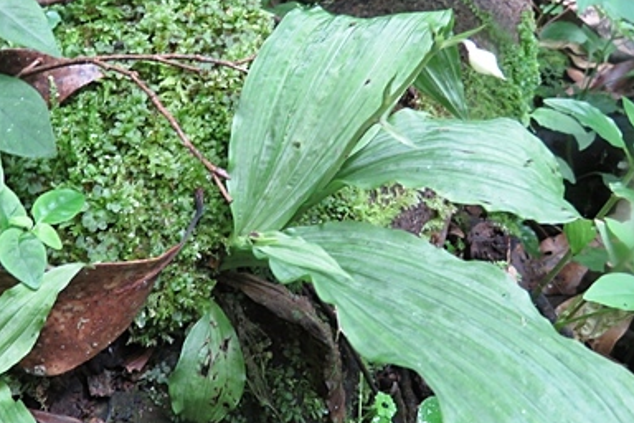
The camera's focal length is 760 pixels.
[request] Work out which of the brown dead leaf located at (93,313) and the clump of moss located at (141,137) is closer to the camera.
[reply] the brown dead leaf
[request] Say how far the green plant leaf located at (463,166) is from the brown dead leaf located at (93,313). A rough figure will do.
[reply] 195 millimeters
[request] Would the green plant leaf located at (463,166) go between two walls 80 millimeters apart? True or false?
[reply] true
